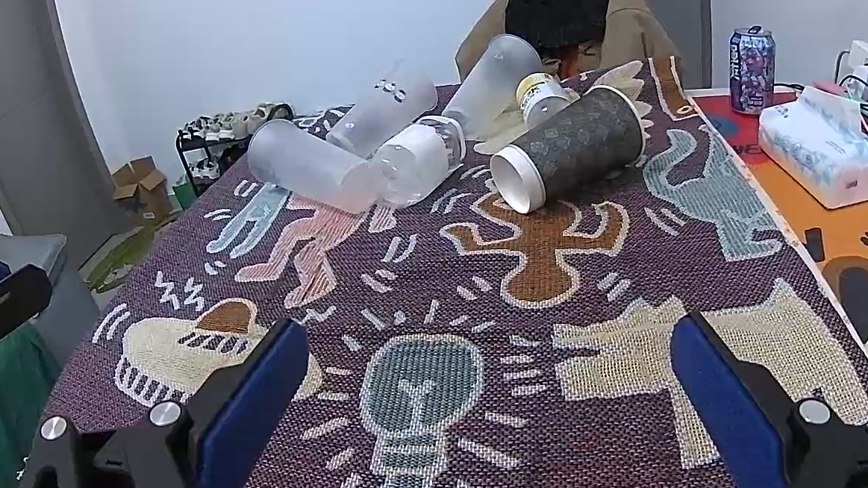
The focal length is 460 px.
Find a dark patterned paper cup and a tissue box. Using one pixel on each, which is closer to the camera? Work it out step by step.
Dark patterned paper cup: at (592, 137), depth ≈ 40.5 cm
Tissue box: at (813, 137), depth ≈ 36.2 cm
Compare the depths: 36.2 < 40.5
Closer: tissue box
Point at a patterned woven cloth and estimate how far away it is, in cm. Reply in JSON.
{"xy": [489, 457], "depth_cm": 21.6}
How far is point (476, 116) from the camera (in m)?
0.582
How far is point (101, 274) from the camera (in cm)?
183.5
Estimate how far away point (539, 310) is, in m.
0.310
